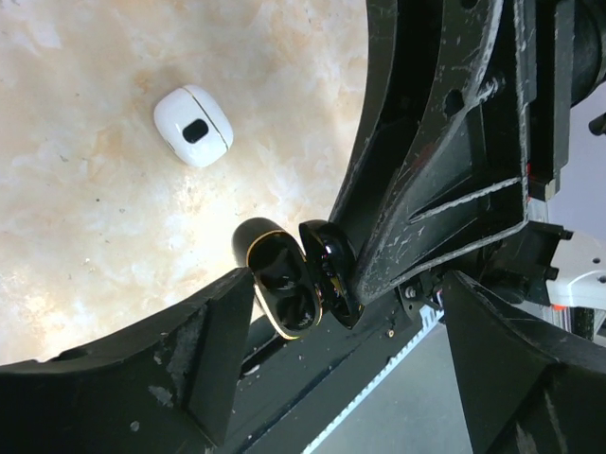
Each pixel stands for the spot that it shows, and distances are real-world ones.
line length the spot at x=209, y=147 to the spot at x=323, y=250:
0.175 meters.
nearer item, the spot at x=209, y=147 vs the spot at x=472, y=61:
The spot at x=472, y=61.
measured depth of the spot at x=32, y=198:
0.261 meters.
nearest pick (the spot at x=85, y=105, the spot at x=323, y=250):
The spot at x=323, y=250.
